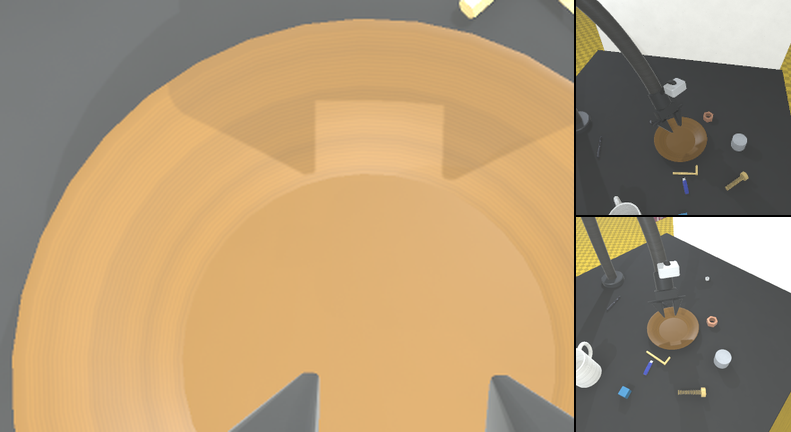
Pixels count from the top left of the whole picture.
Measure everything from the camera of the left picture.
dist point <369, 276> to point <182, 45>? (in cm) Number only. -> 8.6
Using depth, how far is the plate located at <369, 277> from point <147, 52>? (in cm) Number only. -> 9.1
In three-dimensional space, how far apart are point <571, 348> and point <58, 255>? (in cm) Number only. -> 13.0
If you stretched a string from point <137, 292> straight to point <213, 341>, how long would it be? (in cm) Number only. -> 2.3
